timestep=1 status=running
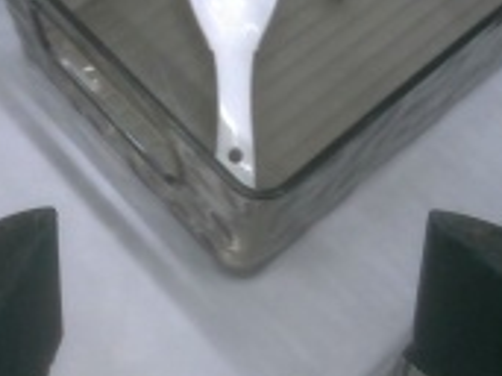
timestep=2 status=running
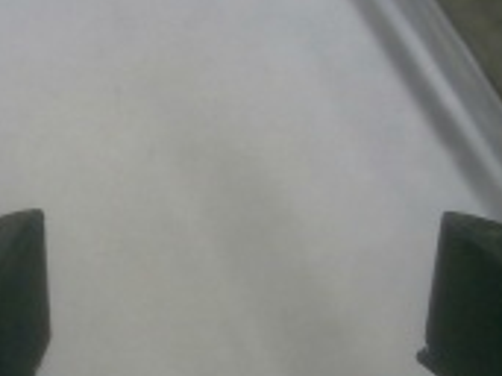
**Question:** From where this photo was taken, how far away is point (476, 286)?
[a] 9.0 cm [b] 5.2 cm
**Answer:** a

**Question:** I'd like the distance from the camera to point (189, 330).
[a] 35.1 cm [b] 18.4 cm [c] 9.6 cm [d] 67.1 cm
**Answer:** b

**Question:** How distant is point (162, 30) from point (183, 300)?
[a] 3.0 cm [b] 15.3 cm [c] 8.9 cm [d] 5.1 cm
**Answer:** c

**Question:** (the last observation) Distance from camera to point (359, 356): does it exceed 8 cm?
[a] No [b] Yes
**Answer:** b

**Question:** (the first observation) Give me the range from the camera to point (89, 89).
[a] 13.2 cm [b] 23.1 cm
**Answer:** b

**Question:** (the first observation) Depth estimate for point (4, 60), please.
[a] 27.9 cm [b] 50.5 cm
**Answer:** a

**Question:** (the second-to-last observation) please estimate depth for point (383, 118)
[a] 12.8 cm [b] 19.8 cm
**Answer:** b

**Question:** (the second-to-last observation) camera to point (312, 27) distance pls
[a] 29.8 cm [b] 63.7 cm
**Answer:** a

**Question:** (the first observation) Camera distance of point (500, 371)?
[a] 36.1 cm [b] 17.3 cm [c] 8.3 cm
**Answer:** c

